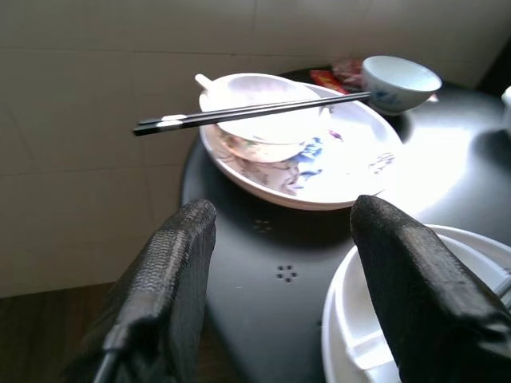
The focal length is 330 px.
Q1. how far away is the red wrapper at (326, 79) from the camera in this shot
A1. 48.9 cm

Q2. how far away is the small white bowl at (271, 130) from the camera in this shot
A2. 31.5 cm

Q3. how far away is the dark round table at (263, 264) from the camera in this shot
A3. 25.8 cm

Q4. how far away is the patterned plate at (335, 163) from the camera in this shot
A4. 34.9 cm

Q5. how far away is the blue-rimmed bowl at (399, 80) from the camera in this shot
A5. 43.3 cm

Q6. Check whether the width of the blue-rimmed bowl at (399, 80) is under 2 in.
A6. no

